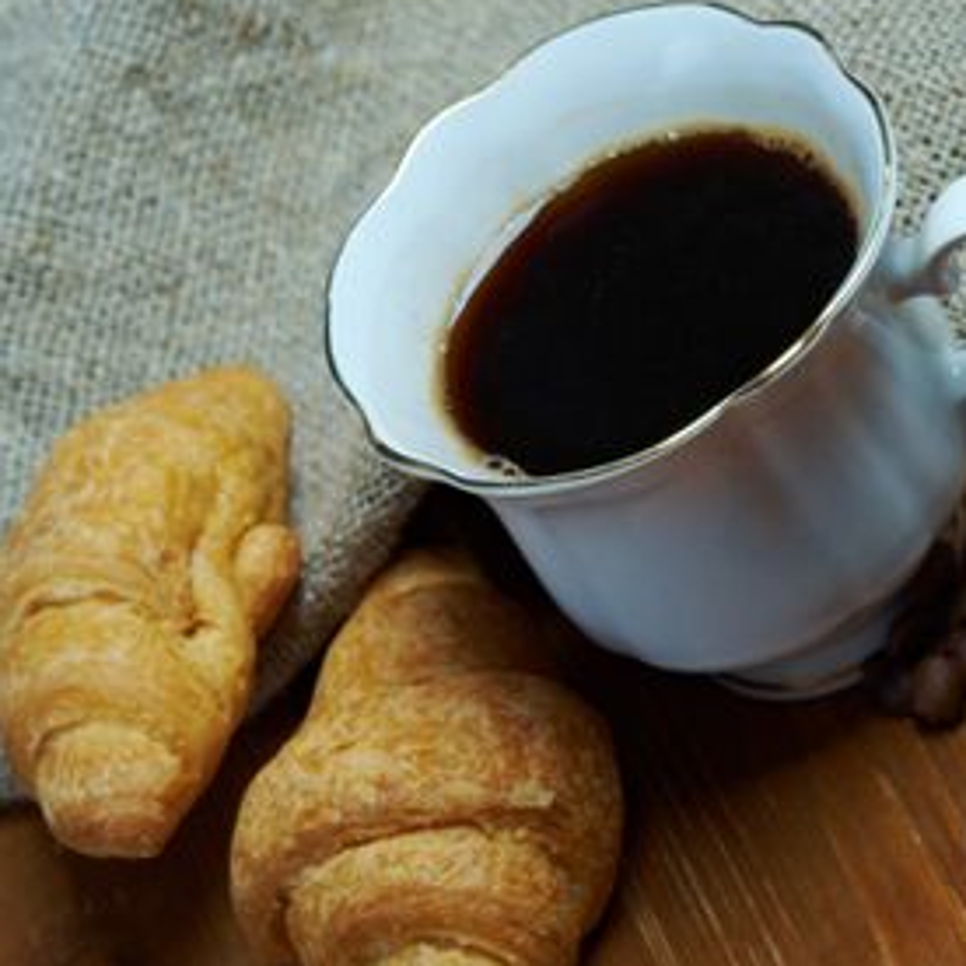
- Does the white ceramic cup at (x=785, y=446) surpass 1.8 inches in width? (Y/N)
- Y
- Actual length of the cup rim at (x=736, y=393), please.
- 3.2 inches
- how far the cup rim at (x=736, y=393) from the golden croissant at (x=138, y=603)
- 4.3 inches
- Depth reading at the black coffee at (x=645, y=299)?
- 20.1 inches
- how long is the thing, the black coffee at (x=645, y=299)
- 2.5 inches
